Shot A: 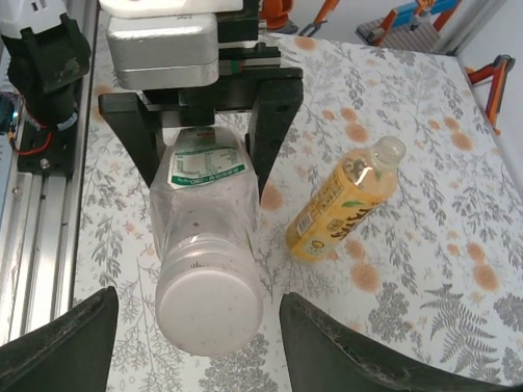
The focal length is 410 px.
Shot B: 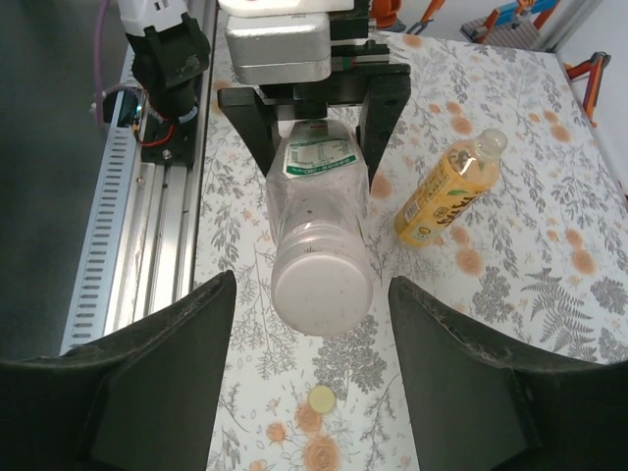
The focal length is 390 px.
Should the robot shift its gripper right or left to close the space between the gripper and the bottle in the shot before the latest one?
right
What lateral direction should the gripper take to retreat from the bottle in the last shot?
left
